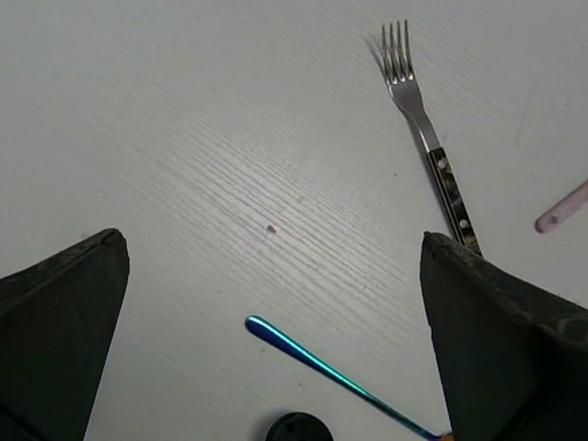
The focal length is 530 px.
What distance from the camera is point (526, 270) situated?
1.328 feet

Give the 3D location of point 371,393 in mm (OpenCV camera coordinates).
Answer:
(52, 116, 366)

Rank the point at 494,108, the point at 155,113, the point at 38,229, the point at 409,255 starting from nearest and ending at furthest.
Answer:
the point at 38,229 < the point at 155,113 < the point at 409,255 < the point at 494,108

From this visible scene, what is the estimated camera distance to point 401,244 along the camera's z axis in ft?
1.260

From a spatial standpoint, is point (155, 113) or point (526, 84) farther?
point (526, 84)

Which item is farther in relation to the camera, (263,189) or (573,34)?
(573,34)

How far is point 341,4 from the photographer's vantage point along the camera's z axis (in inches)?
15.63

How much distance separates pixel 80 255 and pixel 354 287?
0.886 feet

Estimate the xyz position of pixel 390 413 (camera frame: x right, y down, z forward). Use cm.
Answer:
(6.5, 13.0, 36.6)

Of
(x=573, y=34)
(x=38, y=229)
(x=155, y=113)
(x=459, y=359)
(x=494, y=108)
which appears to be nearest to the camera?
(x=459, y=359)

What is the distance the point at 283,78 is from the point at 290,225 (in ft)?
0.351

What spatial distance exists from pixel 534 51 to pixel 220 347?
344 millimetres

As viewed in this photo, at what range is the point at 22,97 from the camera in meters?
0.337

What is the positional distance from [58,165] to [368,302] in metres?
0.226

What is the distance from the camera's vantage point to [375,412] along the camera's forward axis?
0.365 meters

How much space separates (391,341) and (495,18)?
0.276 m

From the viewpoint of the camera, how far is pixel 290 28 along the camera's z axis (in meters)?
0.385

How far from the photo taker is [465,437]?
0.373ft

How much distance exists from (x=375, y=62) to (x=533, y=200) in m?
0.164

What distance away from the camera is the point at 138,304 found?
0.339 metres

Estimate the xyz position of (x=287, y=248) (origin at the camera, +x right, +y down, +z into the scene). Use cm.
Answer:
(-0.4, 1.9, 36.5)

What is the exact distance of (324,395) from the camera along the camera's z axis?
359 millimetres
